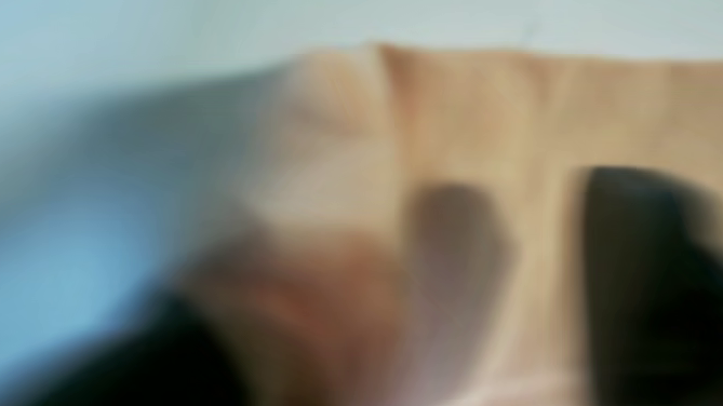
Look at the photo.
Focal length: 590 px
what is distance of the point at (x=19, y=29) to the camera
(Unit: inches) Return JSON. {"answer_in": 4.8}
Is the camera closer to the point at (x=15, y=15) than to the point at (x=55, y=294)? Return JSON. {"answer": false}
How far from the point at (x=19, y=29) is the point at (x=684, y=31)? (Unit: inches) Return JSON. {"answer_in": 5.7}
